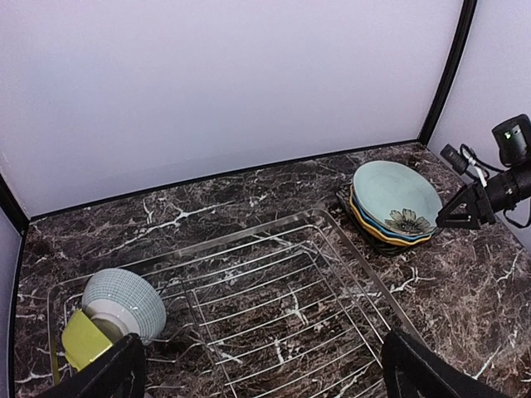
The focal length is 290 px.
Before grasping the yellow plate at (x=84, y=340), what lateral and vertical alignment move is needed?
Left 179 mm / down 134 mm
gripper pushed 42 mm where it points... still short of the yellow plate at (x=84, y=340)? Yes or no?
Yes
